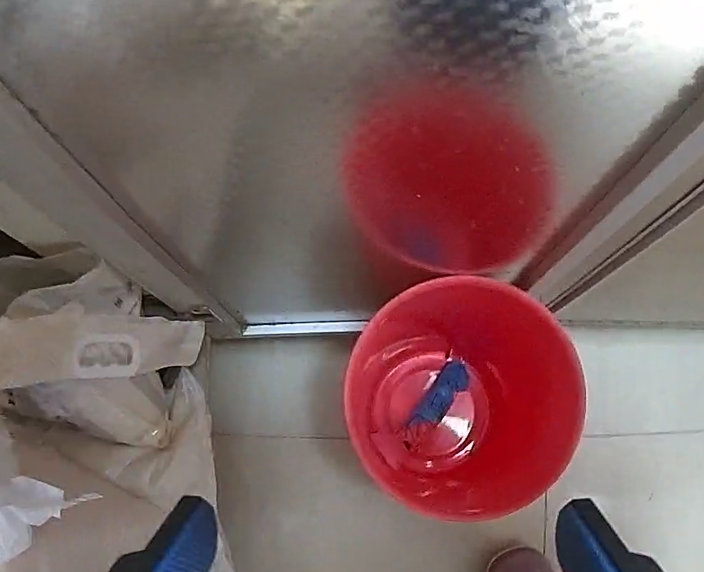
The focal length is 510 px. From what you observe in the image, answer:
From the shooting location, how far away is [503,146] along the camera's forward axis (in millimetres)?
230

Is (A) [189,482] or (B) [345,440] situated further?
(B) [345,440]

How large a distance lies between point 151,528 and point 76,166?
35.4 centimetres

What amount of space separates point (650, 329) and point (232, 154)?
62.9 cm

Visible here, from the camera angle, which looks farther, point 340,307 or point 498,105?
point 340,307

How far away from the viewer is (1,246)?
312mm

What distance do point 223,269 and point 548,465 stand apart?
1.055 feet

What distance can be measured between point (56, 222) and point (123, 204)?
41 mm

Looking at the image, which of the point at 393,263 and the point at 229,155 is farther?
the point at 393,263

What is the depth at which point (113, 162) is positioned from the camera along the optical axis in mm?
227

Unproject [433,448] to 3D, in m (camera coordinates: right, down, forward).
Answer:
(0.090, 0.180, 0.530)

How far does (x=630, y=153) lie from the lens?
0.715 ft

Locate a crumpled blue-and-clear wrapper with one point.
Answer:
[435,399]

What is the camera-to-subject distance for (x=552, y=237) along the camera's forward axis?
1.095ft

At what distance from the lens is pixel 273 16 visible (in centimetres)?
14.8

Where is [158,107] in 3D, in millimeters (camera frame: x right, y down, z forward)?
(-81, -77, 191)

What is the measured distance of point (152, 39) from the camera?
0.494 feet

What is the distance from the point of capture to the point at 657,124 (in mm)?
189
